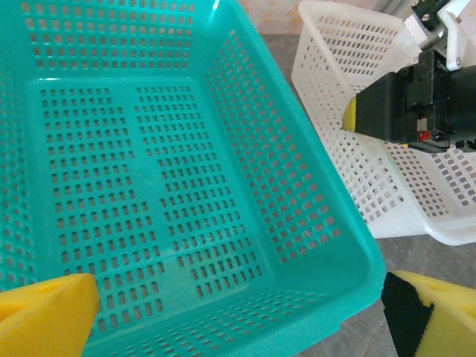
Prompt: What forward distance along the tool axis separates the fingertips from the teal basket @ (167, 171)?
Response: The axial distance from the jaws to the teal basket is 21.1 cm.

Prompt: Please say if the teal basket is on the left or right of the tool.
Response: In this image, the teal basket sits on the gripper's left.

